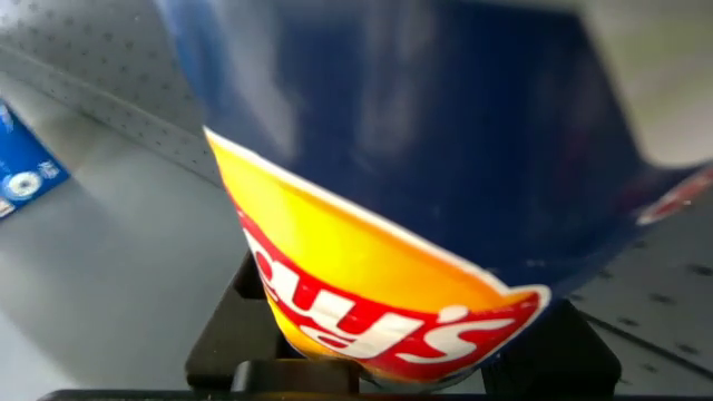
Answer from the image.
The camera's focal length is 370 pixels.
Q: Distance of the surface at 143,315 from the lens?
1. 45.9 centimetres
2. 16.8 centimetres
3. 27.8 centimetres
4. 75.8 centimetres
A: 3. 27.8 centimetres
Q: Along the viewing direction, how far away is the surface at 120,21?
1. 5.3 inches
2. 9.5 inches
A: 2. 9.5 inches
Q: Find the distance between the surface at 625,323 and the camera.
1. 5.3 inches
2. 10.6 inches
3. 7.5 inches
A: 3. 7.5 inches
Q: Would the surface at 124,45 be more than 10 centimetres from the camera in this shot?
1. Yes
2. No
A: 1. Yes
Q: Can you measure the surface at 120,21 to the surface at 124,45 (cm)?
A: 1.8 centimetres
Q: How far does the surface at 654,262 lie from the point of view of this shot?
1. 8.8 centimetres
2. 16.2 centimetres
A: 2. 16.2 centimetres
